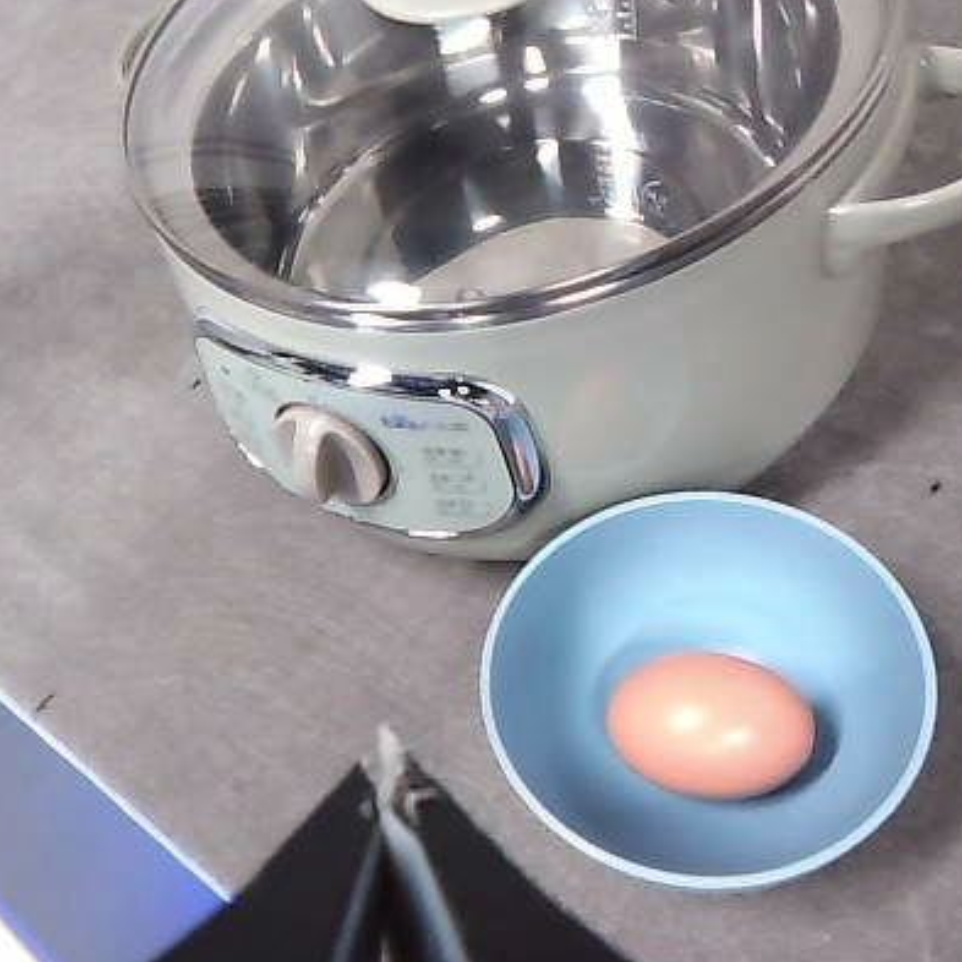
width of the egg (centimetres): 6
